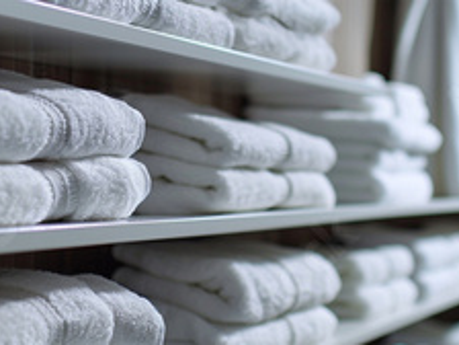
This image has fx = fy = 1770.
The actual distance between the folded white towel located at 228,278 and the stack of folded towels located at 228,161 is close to 17 cm.
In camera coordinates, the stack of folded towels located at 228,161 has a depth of 256 cm.
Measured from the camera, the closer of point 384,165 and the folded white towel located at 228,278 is the folded white towel located at 228,278.
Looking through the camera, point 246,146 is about 259 cm away.
